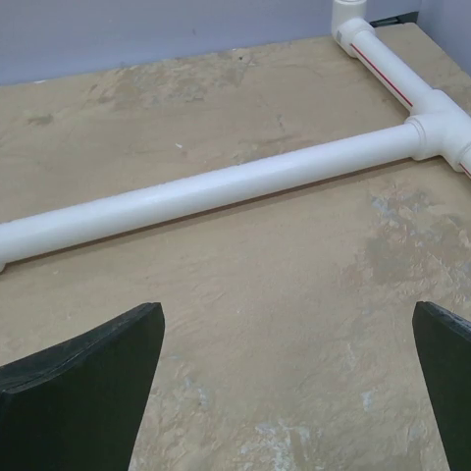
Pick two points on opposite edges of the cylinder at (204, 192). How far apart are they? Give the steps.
Actual size ≈ 2.4 cm
Edges: (200, 174), (209, 209)
Size in pixels = sqrt((209 - 200)^2 + (209 - 174)^2) = 36 px
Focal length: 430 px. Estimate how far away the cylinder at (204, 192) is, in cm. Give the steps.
Depth = focal length * actual size / size in pixels = 430 * 2.4 / 36 = 28.7 cm
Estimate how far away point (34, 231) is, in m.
0.262
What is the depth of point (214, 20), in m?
0.446
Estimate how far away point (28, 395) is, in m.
0.072
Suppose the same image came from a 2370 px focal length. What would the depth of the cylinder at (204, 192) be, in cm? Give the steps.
Depth = focal length * actual size / size in pixels = 2370 * 2.4 / 36 = 158.0 cm
